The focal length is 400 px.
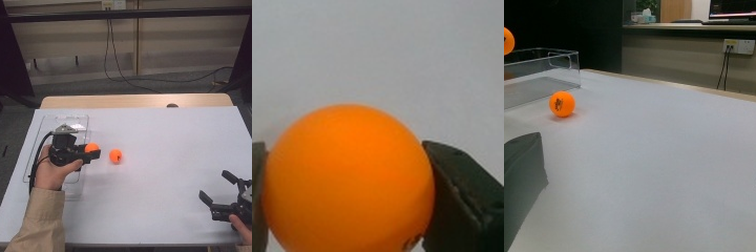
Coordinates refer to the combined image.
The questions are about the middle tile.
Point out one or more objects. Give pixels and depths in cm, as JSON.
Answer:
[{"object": "orange ping-pong ball", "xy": [347, 189], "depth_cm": 6.9}]

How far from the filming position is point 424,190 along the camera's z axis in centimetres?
7.7

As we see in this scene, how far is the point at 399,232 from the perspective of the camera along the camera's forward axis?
0.239 feet

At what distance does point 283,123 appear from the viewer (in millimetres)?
246

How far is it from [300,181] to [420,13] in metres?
0.32

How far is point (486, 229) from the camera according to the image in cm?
6.5

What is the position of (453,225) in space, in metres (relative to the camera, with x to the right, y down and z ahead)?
(0.013, 0.018, 0.074)

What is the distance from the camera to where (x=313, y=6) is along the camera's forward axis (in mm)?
322

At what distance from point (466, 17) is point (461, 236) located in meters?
0.34

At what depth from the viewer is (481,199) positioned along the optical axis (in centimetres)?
6.9

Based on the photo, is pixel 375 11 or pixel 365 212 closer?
pixel 365 212

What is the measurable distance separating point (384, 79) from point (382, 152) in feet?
0.76

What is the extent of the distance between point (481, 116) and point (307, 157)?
0.26 m

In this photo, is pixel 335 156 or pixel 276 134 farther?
pixel 276 134

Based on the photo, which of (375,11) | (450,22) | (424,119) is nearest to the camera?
(424,119)

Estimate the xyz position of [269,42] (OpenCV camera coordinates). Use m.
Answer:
(-0.079, -0.060, 0.281)

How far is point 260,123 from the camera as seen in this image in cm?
23.9

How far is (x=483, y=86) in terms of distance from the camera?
1.104ft
